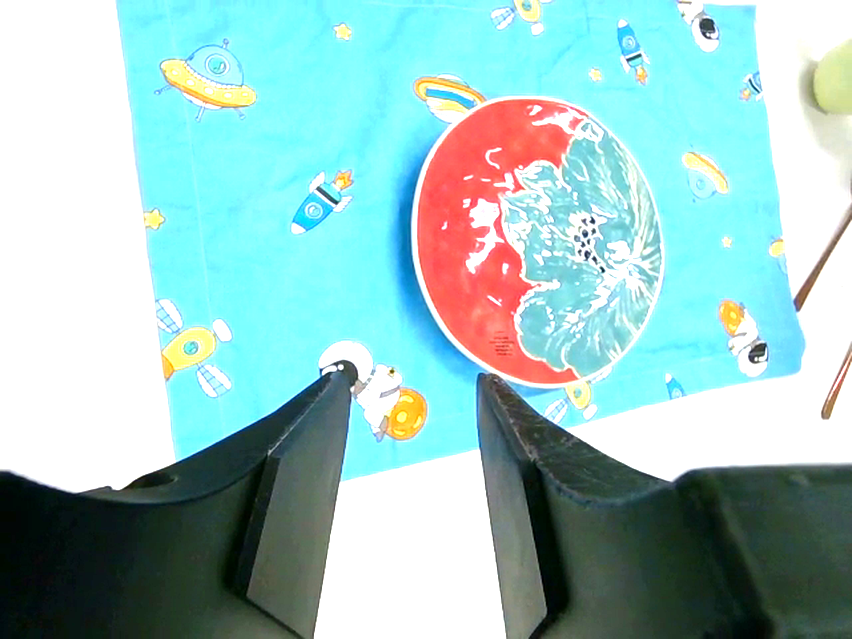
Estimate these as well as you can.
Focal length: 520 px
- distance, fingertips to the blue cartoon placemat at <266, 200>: 23 centimetres.
